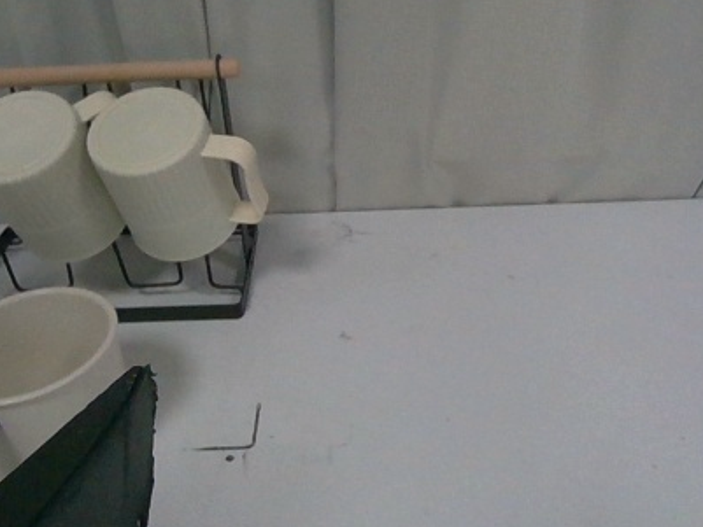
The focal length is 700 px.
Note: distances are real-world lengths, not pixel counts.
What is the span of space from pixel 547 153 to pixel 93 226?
0.379 meters

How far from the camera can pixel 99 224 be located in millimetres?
465

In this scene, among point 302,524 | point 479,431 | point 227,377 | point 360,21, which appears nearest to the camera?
point 302,524

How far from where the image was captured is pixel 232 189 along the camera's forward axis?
47.4cm

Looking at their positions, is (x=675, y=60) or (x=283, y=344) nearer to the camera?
(x=283, y=344)

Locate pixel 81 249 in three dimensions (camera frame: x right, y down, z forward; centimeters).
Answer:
(-18.3, -1.0, 47.4)

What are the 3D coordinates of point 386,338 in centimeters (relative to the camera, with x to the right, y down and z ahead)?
(2.5, 5.3, 50.4)

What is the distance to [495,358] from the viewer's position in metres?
0.485

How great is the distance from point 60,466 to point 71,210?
39.8cm

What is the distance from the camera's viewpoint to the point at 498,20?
1.679 ft

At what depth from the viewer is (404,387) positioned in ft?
1.517

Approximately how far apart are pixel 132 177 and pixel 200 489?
185mm

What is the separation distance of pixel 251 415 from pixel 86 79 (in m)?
0.261

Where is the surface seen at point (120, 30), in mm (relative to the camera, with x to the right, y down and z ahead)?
(-171, -172, 503)

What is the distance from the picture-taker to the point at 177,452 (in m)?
0.422

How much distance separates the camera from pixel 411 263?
58.2 cm

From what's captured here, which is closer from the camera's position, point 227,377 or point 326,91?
point 227,377

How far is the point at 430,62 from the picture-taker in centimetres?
53.3

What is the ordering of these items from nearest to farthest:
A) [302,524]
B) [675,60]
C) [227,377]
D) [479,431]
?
[302,524] → [479,431] → [227,377] → [675,60]

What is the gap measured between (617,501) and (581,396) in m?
0.080

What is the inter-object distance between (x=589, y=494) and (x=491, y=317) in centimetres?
15.9

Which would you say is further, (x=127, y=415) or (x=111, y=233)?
(x=111, y=233)

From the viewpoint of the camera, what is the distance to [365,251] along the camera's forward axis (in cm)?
59.9
